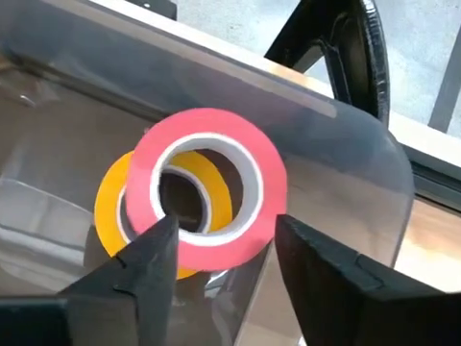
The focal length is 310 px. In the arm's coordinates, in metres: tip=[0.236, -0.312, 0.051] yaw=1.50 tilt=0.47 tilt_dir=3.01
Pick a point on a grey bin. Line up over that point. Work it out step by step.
Grey bin: pixel (14, 144)
Where the gripper would land: (232, 225)
Offset right in the picture ≈ -0.108 m
Offset up in the picture ≈ 0.038 m
Picture right, in the arm's axes = (cos(yaw), sin(yaw)) = (cos(1.50), sin(1.50)) = (0.071, 0.997)
Picture up, in the arm's axes = (-sin(yaw), cos(yaw)) = (-0.997, 0.071)
Move = offset right × picture right + offset up × picture up = -0.108 × (0.071, 0.997) + 0.038 × (-0.997, 0.071) = (-0.046, -0.105) m
Target = tip + move = (0.236, -0.312) + (-0.046, -0.105) = (0.190, -0.417) m
Length of the move = √((-0.046)² + (-0.105)²) = 0.115 m
Lined up before the move (within 0.02 m)? 0.115 ≥ 0.02, so no
